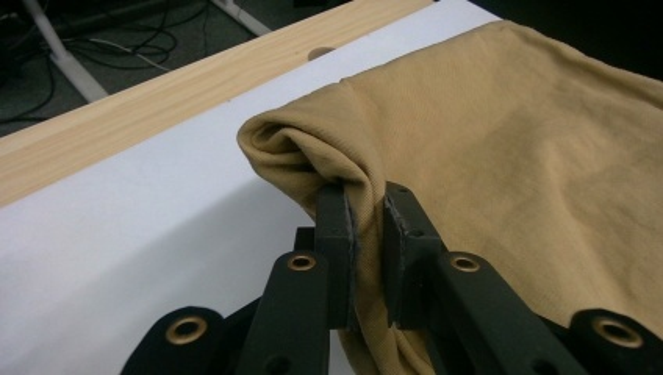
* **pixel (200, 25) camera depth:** 1.54 m
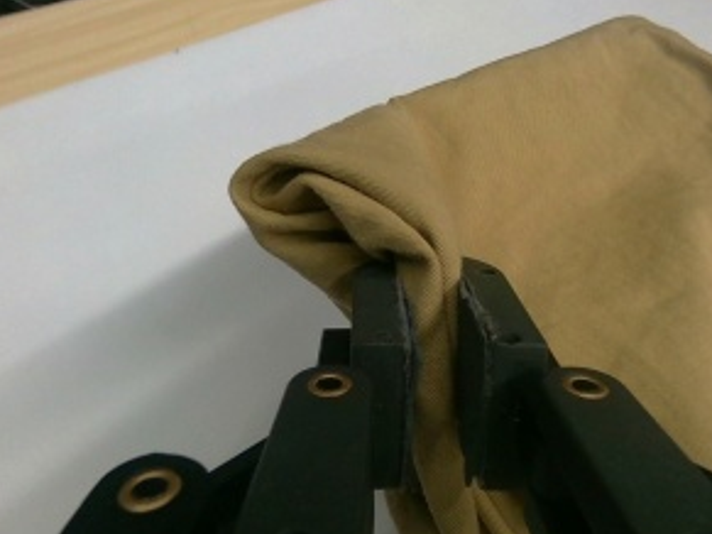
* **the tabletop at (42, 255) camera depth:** 0.20 m
